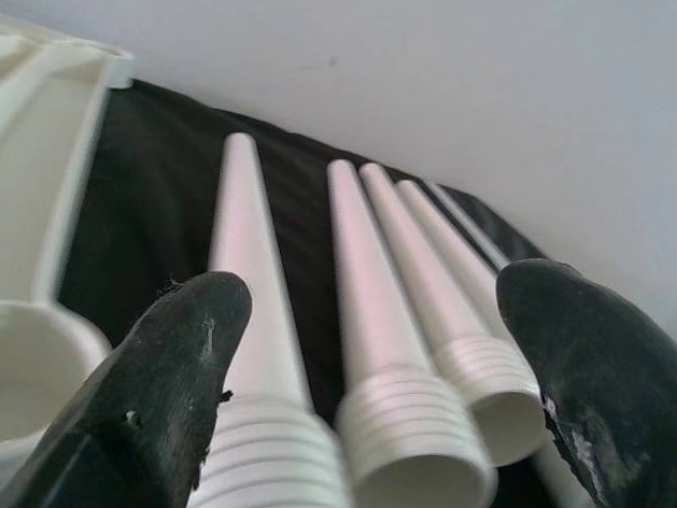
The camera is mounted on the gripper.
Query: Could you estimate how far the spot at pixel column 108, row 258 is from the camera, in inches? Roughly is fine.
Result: 9
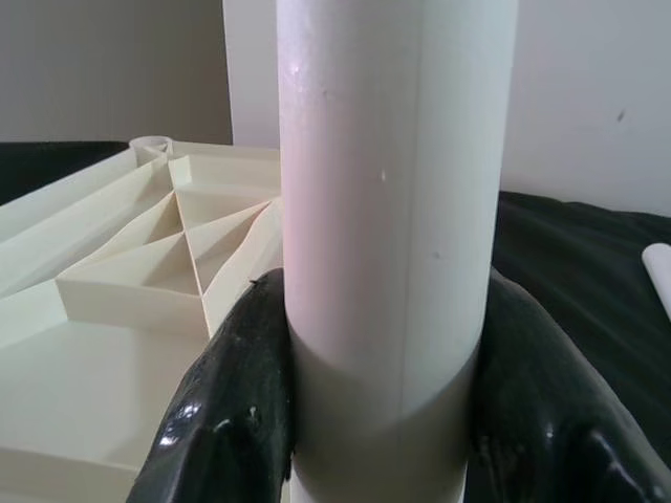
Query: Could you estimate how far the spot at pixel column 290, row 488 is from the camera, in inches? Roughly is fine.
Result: 3
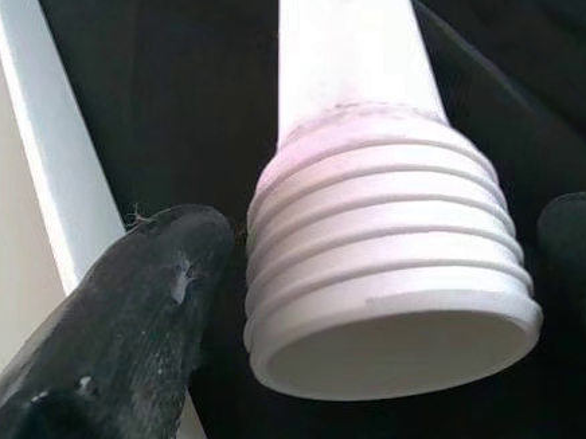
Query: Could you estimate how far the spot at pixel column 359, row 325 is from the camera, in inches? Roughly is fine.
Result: 3
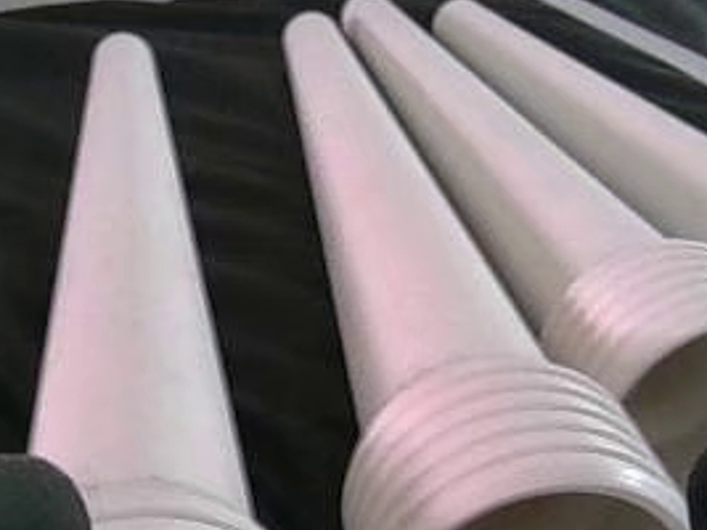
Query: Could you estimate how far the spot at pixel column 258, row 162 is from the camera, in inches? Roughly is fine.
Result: 17
